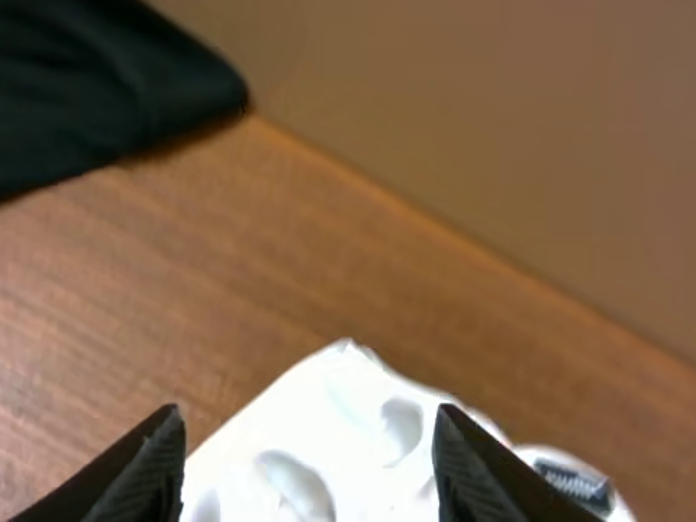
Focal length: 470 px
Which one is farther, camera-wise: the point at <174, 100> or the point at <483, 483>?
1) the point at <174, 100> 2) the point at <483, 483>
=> 1)
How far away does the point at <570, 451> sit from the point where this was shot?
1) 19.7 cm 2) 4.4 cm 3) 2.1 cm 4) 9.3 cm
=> 1)
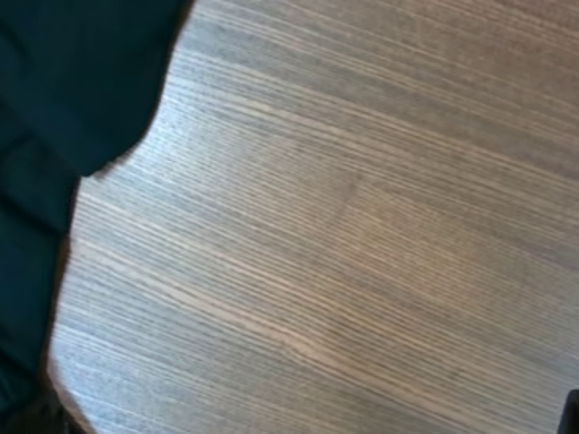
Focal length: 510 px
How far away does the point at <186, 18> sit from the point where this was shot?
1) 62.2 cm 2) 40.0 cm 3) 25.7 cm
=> 3)
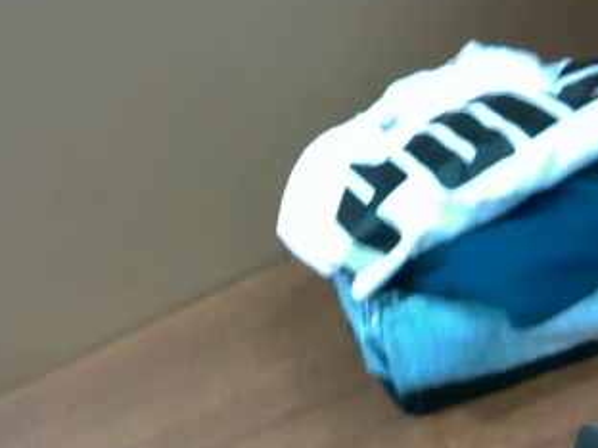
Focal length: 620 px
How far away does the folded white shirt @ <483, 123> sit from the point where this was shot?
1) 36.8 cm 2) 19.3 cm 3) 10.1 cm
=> 1)
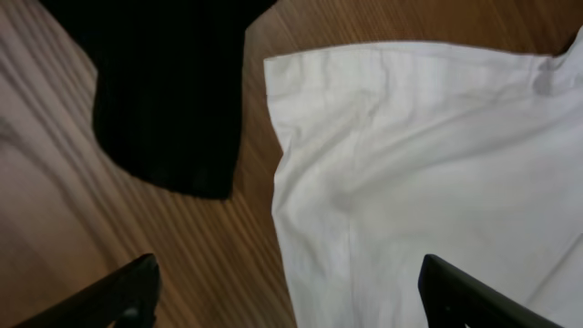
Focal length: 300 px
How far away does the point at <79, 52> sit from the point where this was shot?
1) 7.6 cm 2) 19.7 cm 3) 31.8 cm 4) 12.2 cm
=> 2)
